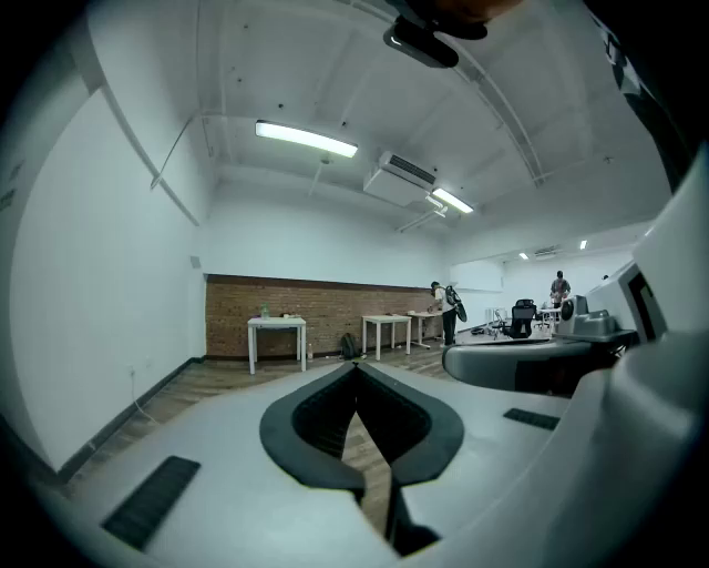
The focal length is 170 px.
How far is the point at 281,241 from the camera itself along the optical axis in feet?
8.956

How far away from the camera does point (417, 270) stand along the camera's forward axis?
4.142 metres

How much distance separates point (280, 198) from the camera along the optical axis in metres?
2.764

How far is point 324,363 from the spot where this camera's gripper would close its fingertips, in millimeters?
2914

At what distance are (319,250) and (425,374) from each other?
2748 millimetres

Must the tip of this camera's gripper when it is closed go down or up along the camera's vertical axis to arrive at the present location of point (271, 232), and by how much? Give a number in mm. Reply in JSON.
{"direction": "up", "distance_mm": 920}

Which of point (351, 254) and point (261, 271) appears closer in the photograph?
point (261, 271)

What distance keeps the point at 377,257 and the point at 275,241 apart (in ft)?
6.794

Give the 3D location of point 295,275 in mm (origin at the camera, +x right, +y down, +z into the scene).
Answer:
(-1035, -119, 2786)

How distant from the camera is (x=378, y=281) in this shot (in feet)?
11.673

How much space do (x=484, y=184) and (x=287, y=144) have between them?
3.886m

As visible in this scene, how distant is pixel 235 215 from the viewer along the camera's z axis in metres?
2.384

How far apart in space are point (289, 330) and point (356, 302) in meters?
1.397

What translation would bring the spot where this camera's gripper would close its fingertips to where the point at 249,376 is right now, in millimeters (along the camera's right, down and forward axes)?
(-1458, 1240, 1797)

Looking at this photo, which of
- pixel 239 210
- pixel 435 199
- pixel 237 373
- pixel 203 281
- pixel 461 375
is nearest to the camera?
pixel 461 375

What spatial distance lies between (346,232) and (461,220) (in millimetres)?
3385

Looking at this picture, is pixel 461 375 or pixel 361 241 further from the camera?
pixel 361 241

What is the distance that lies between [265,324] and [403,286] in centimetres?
301.6

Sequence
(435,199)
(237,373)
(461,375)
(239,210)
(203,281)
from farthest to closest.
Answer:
1. (435,199)
2. (239,210)
3. (203,281)
4. (237,373)
5. (461,375)

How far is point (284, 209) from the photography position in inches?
109.58

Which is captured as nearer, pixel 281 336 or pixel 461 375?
pixel 461 375

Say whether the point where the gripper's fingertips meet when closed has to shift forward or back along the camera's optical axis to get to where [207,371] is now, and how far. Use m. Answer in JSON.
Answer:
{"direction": "forward", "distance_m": 1.664}

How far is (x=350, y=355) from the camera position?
9.662 ft

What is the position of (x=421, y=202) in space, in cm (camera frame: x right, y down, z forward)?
(154.4, -187.7, 356.2)

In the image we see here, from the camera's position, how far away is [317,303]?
120.21 inches

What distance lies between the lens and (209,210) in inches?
85.56

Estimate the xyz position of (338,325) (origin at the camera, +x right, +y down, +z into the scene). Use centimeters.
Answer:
(-33.1, 83.8, 319.5)
